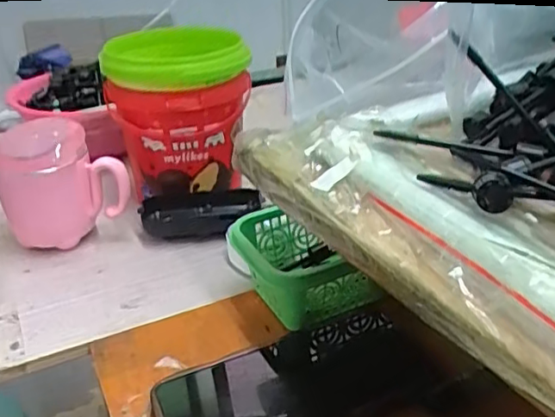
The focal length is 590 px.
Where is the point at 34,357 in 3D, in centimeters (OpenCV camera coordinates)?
(-16.5, 10.1, 40.1)

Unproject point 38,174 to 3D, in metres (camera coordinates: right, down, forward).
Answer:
(-0.196, -0.028, 0.483)

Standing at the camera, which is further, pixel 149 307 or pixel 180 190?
pixel 180 190

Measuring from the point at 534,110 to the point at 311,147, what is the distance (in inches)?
4.96

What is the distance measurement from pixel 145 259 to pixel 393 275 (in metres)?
0.304

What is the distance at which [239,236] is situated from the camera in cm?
41.7

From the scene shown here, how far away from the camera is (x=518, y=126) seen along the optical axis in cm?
31.5

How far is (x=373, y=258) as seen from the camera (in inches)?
10.11

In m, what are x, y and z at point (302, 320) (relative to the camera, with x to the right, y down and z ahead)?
(0.017, 0.076, 0.399)

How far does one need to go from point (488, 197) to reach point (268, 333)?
216 millimetres

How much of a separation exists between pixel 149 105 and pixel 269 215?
14.8 cm

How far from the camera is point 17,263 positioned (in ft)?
1.647

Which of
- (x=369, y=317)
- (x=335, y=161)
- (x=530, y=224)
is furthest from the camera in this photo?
(x=369, y=317)

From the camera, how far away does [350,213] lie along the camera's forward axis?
282 mm

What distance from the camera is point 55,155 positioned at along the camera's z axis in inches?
18.61

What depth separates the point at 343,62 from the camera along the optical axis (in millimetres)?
630

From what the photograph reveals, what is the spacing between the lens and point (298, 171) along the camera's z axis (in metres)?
0.316

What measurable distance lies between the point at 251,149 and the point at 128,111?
0.210 meters

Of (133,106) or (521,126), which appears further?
(133,106)

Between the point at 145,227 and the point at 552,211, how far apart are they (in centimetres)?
35.9

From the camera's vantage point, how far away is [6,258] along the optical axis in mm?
512

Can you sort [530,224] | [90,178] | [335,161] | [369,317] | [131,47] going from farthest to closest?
[131,47]
[90,178]
[369,317]
[335,161]
[530,224]

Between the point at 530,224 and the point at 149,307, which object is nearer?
the point at 530,224
